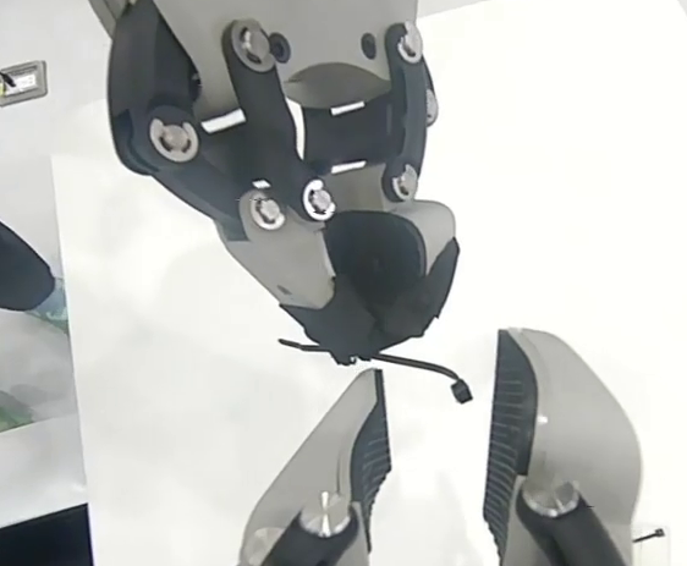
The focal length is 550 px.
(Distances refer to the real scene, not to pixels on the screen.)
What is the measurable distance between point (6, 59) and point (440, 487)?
1807mm

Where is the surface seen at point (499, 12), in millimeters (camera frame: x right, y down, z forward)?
(158, -257, 559)

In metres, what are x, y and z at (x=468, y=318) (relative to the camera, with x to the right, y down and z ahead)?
(0.101, 0.030, 0.419)

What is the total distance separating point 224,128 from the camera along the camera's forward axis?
0.456 ft

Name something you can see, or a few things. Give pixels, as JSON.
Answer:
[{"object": "zip tie", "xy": [422, 363]}]

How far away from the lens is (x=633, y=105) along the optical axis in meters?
0.486

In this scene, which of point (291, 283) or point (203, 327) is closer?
point (291, 283)

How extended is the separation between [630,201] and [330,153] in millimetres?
372

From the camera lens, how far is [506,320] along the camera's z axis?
1.356 ft

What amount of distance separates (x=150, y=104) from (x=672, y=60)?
0.541 metres

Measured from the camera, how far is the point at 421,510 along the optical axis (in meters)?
0.359

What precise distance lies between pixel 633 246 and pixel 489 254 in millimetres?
120

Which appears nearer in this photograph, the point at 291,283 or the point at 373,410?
the point at 373,410

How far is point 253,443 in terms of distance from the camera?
404 millimetres

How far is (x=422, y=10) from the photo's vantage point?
1.575 meters

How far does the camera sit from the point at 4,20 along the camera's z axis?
5.927 feet

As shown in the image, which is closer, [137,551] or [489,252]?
[137,551]

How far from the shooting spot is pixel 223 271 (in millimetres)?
476
